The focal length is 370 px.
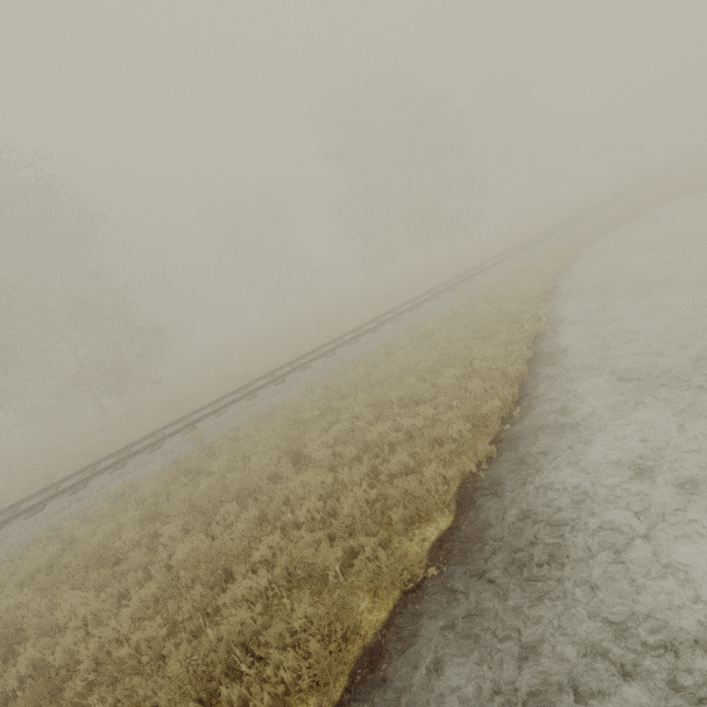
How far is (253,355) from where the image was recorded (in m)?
25.3

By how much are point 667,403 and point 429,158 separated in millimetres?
29476

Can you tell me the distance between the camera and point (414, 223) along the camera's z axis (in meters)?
34.3

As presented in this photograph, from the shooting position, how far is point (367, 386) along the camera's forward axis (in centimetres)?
1137

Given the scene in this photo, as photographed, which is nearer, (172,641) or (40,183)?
(172,641)

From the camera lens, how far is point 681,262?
12.7 m

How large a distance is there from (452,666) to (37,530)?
12.4 m

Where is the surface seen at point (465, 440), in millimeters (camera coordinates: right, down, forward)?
(2186, 1698, 7259)

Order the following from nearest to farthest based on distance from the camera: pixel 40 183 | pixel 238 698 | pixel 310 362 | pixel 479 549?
pixel 238 698 < pixel 479 549 < pixel 310 362 < pixel 40 183

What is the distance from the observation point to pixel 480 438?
24.4 feet

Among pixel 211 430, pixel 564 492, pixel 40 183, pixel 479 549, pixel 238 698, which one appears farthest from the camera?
pixel 40 183

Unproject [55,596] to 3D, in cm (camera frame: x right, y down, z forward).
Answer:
(-606, 495, 779)

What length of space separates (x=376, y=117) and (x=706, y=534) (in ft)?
110

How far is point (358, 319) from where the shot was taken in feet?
74.9

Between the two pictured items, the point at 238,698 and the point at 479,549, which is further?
the point at 479,549

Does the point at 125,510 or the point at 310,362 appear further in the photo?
the point at 310,362

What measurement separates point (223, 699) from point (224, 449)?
26.4ft

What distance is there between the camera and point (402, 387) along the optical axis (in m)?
9.68

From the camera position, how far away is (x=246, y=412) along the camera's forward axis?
44.6ft

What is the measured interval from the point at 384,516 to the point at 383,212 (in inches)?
1311

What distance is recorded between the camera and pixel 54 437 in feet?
87.7
